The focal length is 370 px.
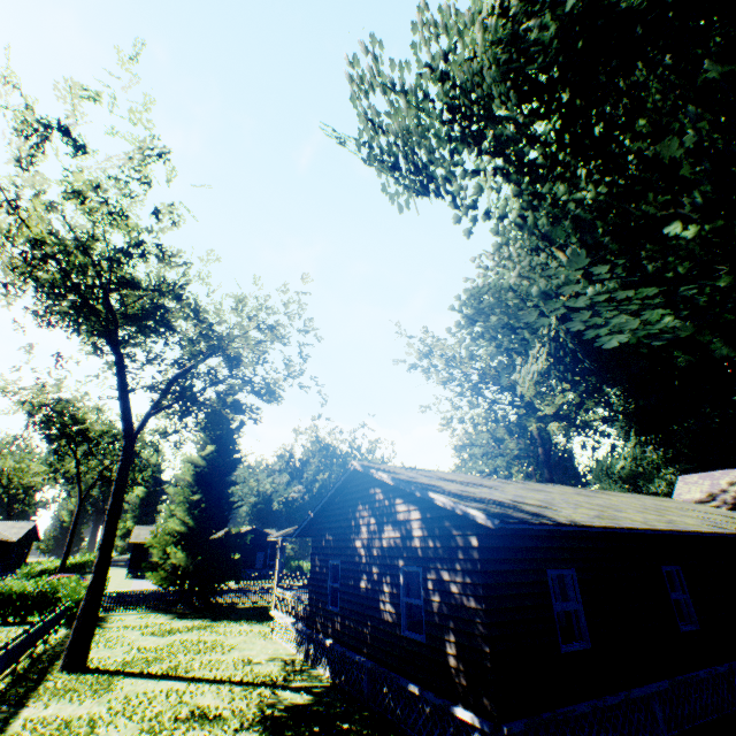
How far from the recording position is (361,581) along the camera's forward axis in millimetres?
11867

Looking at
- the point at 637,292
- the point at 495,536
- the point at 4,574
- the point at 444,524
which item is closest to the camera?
the point at 495,536

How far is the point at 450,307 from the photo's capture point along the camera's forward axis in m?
17.0

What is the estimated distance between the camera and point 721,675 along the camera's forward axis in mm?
10367

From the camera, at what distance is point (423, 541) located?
962cm

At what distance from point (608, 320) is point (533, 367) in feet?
15.6

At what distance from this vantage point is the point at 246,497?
73438 millimetres

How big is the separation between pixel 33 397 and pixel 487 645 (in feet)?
156

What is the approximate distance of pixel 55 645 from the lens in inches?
629

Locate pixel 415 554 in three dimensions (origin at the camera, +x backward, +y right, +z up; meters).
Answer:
(-9.78, 1.27, -4.97)

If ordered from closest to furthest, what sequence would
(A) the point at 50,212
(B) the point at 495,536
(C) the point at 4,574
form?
(B) the point at 495,536, (A) the point at 50,212, (C) the point at 4,574

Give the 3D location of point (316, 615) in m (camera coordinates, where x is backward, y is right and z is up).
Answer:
(-14.19, -1.97, -9.55)

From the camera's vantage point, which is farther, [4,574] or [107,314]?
[4,574]

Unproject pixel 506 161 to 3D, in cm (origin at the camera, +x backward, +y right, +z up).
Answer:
(-1004, 378, 563)

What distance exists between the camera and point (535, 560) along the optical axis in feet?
28.3

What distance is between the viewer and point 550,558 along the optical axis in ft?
29.2

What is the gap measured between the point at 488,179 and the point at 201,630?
962 inches

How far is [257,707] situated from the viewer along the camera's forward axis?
1014 cm

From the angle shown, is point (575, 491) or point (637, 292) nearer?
point (637, 292)

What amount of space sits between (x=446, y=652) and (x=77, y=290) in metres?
18.5

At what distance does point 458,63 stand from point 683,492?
1875 inches

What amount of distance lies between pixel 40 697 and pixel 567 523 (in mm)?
15272

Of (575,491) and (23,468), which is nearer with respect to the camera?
(575,491)
